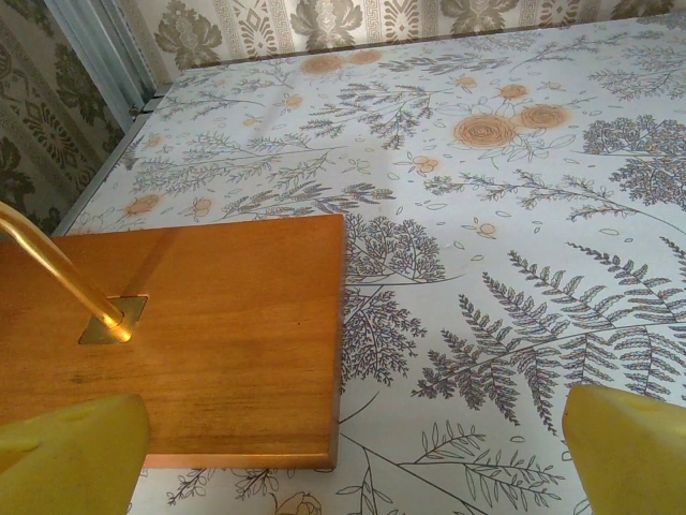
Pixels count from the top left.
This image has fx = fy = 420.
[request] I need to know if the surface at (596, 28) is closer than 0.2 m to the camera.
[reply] no
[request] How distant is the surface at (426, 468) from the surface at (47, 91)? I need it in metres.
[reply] 0.419 m
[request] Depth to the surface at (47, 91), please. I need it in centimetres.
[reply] 35.9 cm
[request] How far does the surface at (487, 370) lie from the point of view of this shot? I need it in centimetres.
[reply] 17.0 cm
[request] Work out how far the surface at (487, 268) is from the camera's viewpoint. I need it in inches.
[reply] 8.1 in
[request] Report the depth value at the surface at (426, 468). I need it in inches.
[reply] 5.9 in
